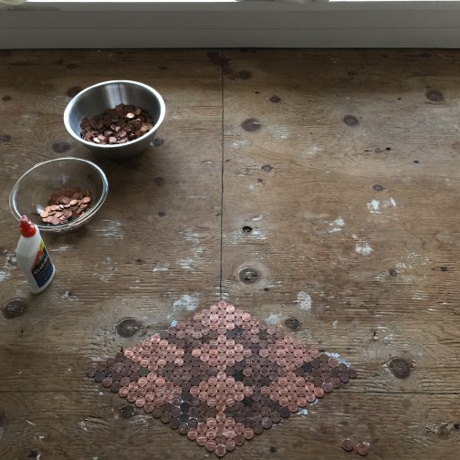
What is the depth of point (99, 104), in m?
1.529
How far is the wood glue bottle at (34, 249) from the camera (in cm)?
117.0
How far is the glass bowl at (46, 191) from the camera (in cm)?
141.9
